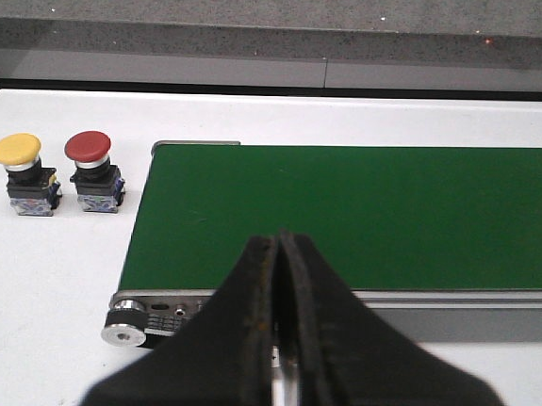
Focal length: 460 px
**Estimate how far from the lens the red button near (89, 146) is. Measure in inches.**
Approximately 15.9in.

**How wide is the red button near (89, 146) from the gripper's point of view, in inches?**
Approximately 1.5in.

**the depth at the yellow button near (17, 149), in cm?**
Approximately 39.7cm.

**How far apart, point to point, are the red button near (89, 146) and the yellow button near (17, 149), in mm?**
Approximately 59mm.

